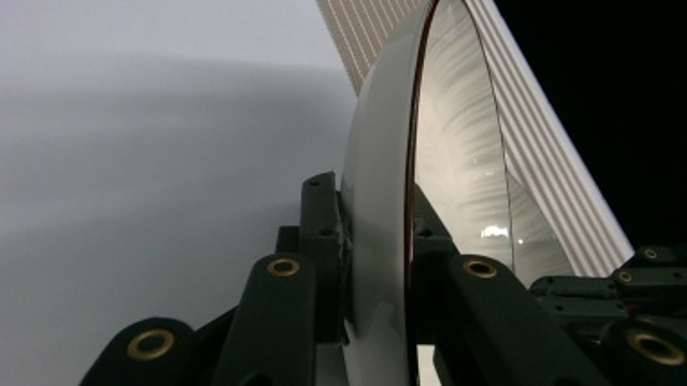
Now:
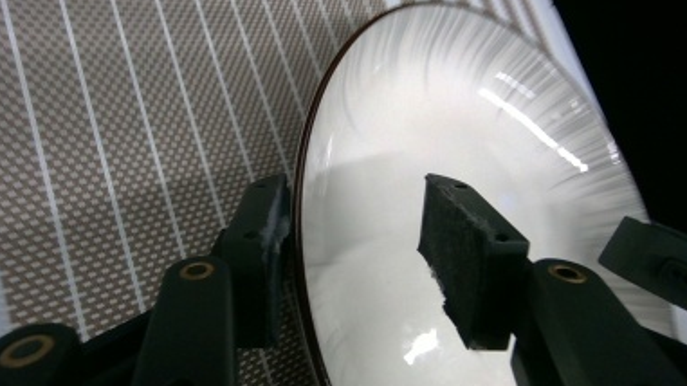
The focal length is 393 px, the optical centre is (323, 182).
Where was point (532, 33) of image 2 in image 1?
[492, 27]
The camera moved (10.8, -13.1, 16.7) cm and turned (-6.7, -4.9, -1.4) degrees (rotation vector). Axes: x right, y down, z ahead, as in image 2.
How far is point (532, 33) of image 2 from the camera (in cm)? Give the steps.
Match in image 1: (492, 27)
Lens distortion: small
Corrected for the turn = (492, 27) rotated by (6.7, 4.9, 1.4) degrees = (549, -32)
Parallax in y = -32 - 33 = -65 px
Pixels from centre = -32 - 182 = -214 px
Depth = (focal length * move down - pixels from centre * move ahead) / parallax = (393 * (-13.1) - (-214) * 16.7) / (-65) = (-5148.3 - (-3573.8)) / (-65) = -1574.5 / (-65) = 24.2 cm
